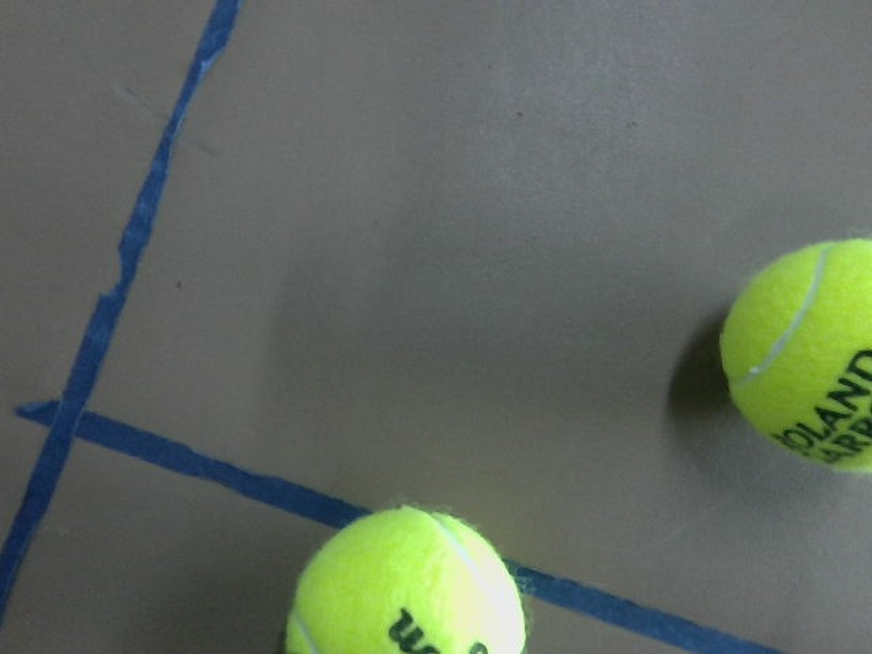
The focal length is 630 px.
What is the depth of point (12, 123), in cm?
23.3
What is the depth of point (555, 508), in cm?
22.0
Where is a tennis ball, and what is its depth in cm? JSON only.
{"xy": [406, 579], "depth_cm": 15.9}
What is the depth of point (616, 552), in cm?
21.9
